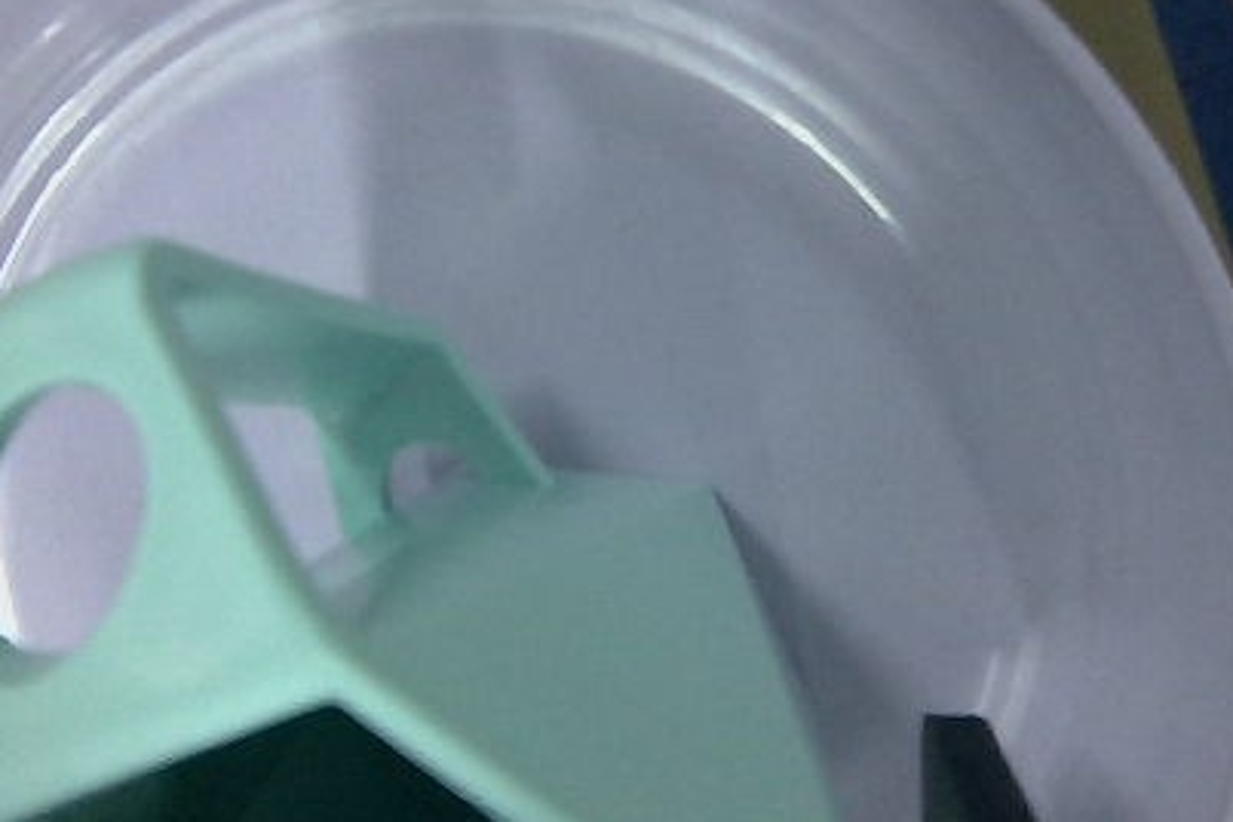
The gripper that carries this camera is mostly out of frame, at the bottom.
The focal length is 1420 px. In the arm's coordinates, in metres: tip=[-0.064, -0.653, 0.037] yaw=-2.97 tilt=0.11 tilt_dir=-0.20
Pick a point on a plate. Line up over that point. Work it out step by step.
Plate: pixel (562, 59)
Going straight down, the gripper lands at: (790, 690)
Offset right in the picture ≈ -0.029 m
Offset up in the picture ≈ 0.087 m
Picture right, in the arm's axes = (cos(yaw), sin(yaw)) = (cos(-2.97), sin(-2.97)) = (-0.985, -0.171)
Picture up, in the arm's axes = (-sin(yaw), cos(yaw)) = (0.171, -0.985)
Move = offset right × picture right + offset up × picture up = -0.029 × (-0.985, -0.171) + 0.087 × (0.171, -0.985) = (0.043, -0.081) m
New position = tip + move = (-0.064, -0.653) + (0.043, -0.081) = (-0.021, -0.734) m
Distance to move = √(0.043² + (-0.081)²) = 0.092 m
Lined up to begin with (within 0.02 m)? 0.092 ≥ 0.02, so no
